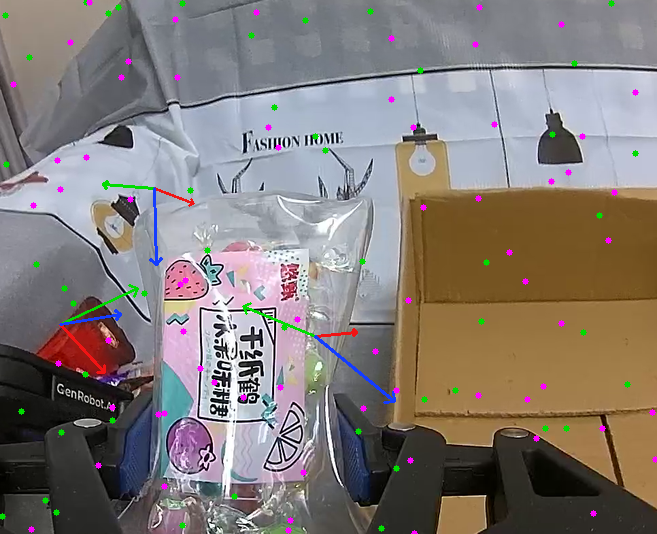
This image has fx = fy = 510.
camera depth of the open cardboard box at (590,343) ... 37.3 cm
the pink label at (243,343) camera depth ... 11.6 cm
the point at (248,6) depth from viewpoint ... 61.6 cm
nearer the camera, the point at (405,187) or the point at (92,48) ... The point at (405,187)
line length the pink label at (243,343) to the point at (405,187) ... 49.5 cm
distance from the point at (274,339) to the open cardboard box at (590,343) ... 34.5 cm
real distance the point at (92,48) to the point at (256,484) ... 77.1 cm
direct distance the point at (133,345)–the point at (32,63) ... 77.6 cm
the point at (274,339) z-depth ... 11.8 cm
